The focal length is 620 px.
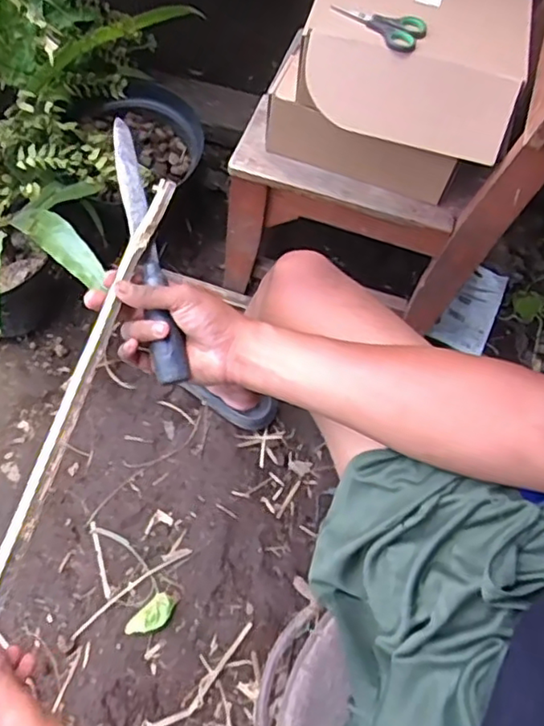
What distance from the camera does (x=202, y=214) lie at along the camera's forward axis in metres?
1.303

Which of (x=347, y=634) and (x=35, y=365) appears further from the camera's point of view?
(x=35, y=365)

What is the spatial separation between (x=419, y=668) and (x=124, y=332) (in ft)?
1.131

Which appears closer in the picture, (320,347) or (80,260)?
(320,347)

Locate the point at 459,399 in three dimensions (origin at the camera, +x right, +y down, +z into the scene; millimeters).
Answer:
(138, 26, 464)

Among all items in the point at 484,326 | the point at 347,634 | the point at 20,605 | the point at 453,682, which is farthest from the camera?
the point at 484,326

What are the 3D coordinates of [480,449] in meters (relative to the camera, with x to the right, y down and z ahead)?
(0.150, 0.061, 0.458)

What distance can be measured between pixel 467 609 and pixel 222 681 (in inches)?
22.36

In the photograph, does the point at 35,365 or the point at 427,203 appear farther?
the point at 35,365

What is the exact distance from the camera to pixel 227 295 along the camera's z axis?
1.179 meters

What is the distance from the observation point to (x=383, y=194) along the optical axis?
86.7 cm

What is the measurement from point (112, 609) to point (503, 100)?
859 millimetres

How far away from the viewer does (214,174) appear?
127.9 centimetres

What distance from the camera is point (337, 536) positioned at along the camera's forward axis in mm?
570

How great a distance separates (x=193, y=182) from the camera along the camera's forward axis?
4.183 feet

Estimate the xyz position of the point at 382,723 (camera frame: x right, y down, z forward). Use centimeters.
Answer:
(7.4, 24.1, 44.8)

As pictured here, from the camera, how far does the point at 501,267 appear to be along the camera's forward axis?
1270mm

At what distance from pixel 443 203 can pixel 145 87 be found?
0.596m

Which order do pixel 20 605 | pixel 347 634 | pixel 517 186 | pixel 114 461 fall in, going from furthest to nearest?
pixel 114 461
pixel 20 605
pixel 517 186
pixel 347 634

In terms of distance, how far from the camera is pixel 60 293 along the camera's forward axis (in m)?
1.096

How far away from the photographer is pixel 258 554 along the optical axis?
0.998m

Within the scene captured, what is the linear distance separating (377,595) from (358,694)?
0.076 meters

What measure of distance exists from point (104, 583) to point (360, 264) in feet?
2.556
